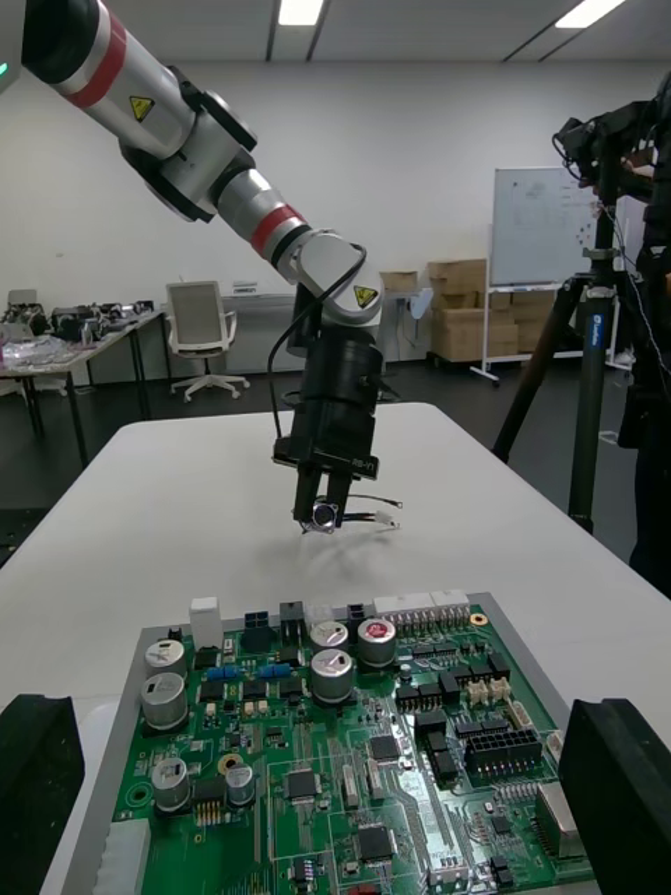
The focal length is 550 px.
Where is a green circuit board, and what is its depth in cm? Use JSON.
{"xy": [415, 828], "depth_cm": 18.3}
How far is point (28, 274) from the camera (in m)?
4.463
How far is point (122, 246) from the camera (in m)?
4.503
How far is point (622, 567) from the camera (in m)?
0.597
